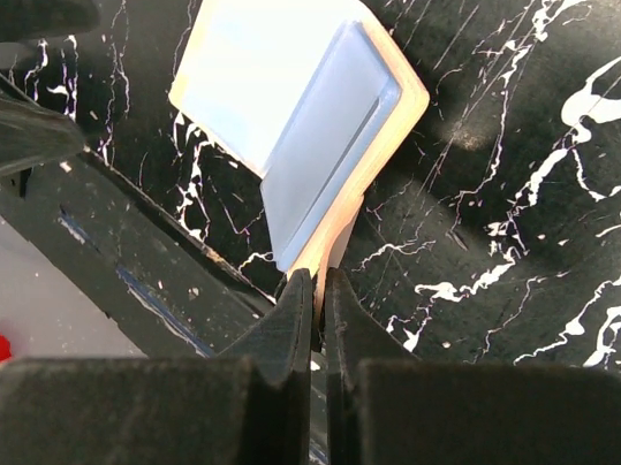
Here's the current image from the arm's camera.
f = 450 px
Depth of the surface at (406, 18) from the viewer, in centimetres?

About 19 cm.

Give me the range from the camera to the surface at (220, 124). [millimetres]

That's 254 mm.

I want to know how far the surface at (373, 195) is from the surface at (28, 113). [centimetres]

The distance is about 14 cm.

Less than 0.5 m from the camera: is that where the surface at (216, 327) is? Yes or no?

yes

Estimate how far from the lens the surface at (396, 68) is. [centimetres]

Somewhere near 15 cm.

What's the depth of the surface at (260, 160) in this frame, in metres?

The surface at (260, 160) sits about 0.25 m away.

